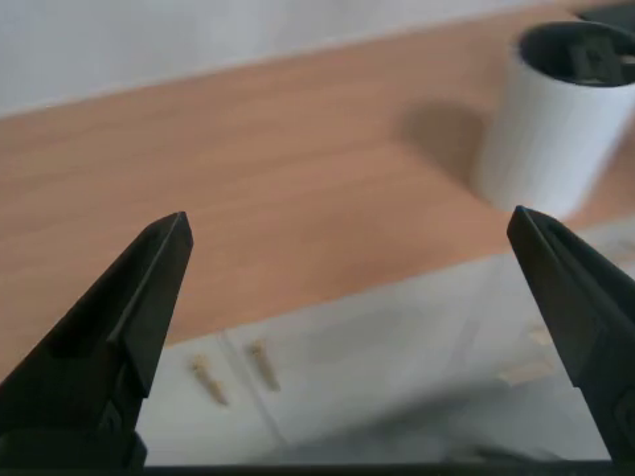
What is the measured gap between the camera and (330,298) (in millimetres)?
525

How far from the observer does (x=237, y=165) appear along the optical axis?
26.62 inches

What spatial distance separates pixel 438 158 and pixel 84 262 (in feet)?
1.726

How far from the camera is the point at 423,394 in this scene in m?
1.162

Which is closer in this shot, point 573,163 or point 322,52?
point 573,163

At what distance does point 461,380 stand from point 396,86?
2.569 feet

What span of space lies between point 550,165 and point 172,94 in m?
0.656

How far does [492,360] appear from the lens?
105.7 centimetres

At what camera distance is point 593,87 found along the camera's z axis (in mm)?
410

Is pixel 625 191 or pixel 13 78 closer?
pixel 625 191

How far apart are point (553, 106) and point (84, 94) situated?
32.55 inches

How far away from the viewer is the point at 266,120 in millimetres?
740

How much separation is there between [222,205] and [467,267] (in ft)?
1.141

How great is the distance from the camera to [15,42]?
76.7 cm

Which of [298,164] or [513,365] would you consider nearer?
[298,164]

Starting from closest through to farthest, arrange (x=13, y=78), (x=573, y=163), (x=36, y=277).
(x=573, y=163), (x=36, y=277), (x=13, y=78)

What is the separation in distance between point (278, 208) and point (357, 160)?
5.85 inches

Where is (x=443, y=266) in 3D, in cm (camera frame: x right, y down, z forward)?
(15.7, 3.5, 53.8)

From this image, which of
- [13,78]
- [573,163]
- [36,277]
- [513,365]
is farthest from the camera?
[513,365]

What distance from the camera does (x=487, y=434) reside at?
1163 mm

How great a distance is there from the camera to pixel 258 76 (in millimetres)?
832

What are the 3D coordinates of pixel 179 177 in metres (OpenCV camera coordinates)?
(-0.214, -0.093, 0.669)

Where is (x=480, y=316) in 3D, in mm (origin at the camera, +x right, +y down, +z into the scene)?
(289, 140, 765)
